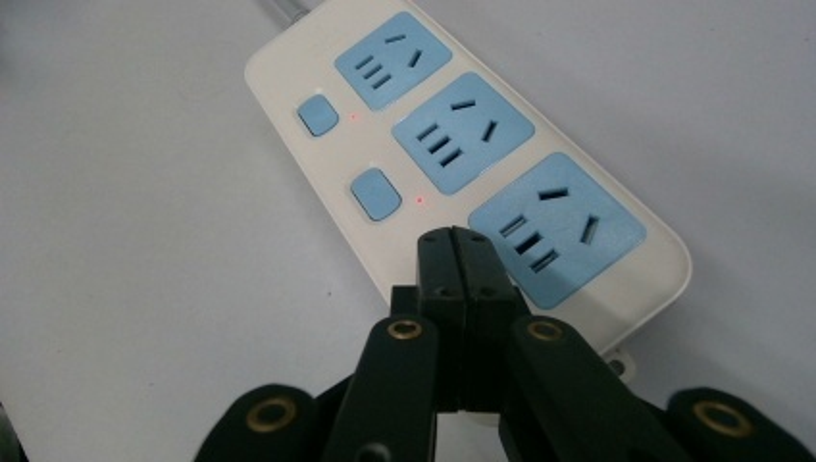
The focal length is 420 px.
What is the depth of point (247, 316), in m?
0.16
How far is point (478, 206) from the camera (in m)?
0.12
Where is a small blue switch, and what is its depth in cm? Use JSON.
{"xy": [378, 197], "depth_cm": 13.0}
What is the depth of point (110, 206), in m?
0.20
